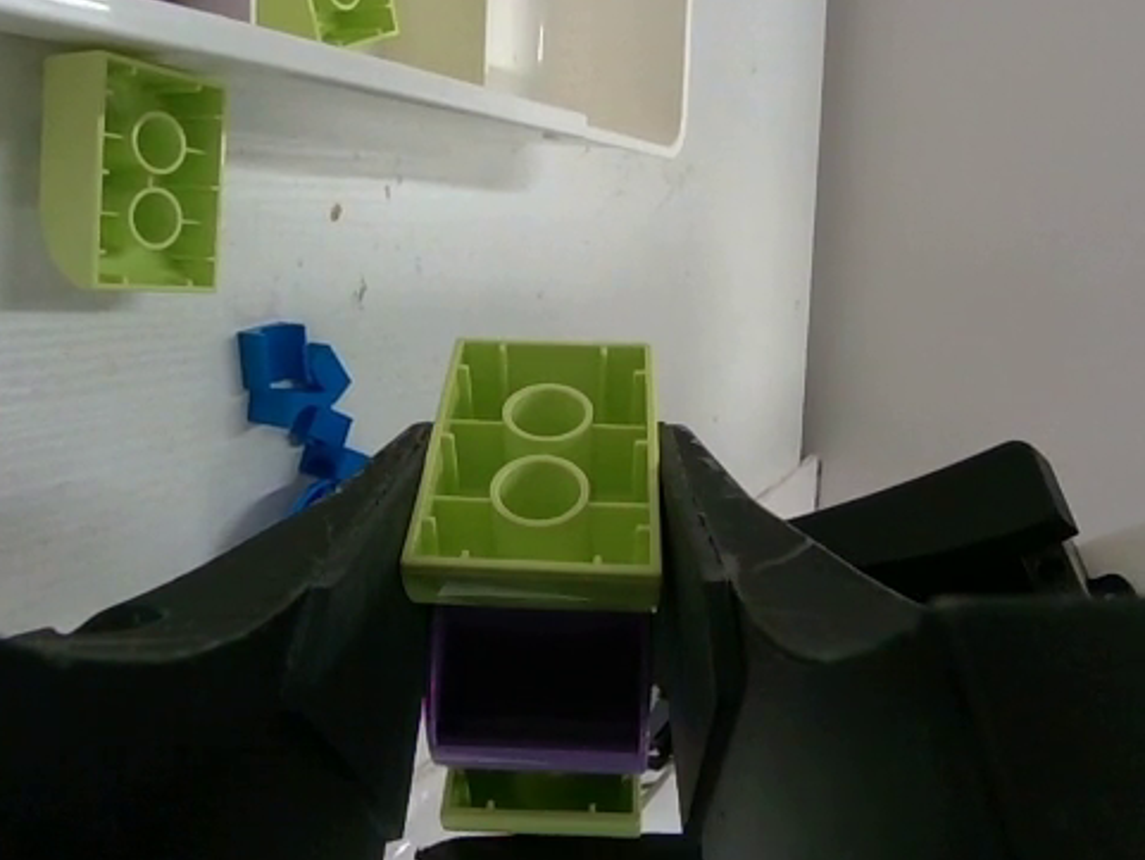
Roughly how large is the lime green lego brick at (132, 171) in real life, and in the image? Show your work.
True span: about 4.7 cm
Opposite edges: (128, 289), (136, 61)
Span in the image = sqrt((136 - 128)^2 + (289 - 61)^2) = 228 px
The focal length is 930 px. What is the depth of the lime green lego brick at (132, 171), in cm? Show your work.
Depth = focal length * true span / span in the image = 930 * 4.7 / 228 = 19.2 cm
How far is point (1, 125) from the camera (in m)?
0.189
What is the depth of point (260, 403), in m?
0.252
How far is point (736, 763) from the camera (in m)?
0.066
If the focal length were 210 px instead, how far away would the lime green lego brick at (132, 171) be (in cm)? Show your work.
Depth = focal length * true span / span in the image = 210 * 4.7 / 228 = 4.3 cm
